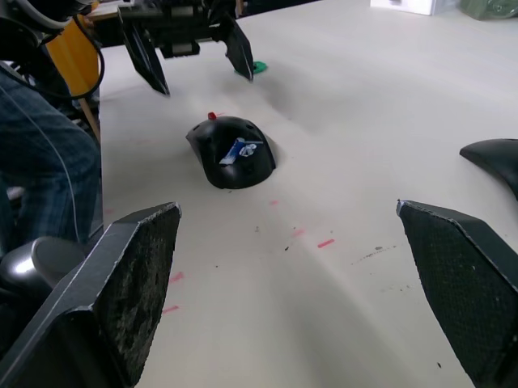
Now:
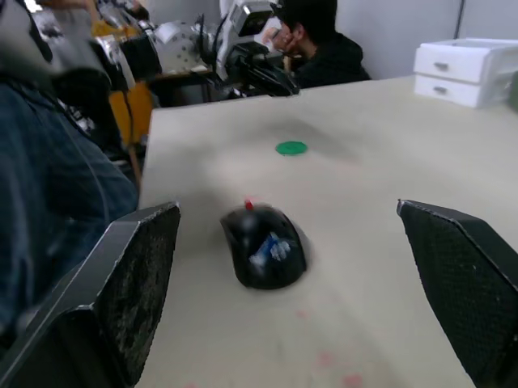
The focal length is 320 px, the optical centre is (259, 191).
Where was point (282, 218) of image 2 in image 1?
[248, 123]
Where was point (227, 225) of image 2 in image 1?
[194, 138]
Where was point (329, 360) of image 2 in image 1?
[306, 235]
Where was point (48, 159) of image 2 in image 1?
out of view
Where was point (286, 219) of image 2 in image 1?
[252, 124]
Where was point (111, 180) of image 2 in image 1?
[64, 133]
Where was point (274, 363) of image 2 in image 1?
[255, 245]
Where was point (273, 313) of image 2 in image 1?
[249, 207]
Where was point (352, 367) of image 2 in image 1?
[328, 237]
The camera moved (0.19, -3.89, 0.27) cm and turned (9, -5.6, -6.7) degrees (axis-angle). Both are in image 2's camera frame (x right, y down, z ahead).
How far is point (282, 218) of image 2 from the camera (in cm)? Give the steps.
Match in image 1: (248, 123)
Lens distortion: small
Without the rotation = (248, 123) rotated by (-9, 5.6, 6.7) degrees = (284, 175)
Shift in y = 175 - 218 = -43 px
Pixels from centre = 175 - 191 = -16 px
Depth = (focal length * move down - pixels from centre * move ahead) / shift = (320 * (-3.89) - (-16) * 0.27) / (-43) = (-1244.8 - (-4.32)) / (-43) = -1240.48 / (-43) = 28.8 cm
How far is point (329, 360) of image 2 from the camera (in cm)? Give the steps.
Match in image 1: (306, 235)
Lens distortion: small
Without the rotation = (306, 235) rotated by (-9, 5.6, 6.7) degrees = (332, 297)
Shift in y = 297 - 360 = -63 px
Pixels from centre = 297 - 191 = 106 px
Depth = (focal length * move down - pixels from centre * move ahead) / shift = (320 * (-3.89) - 106 * 0.27) / (-63) = (-1244.8 - 28.62) / (-63) = -1273.42 / (-63) = 20.2 cm
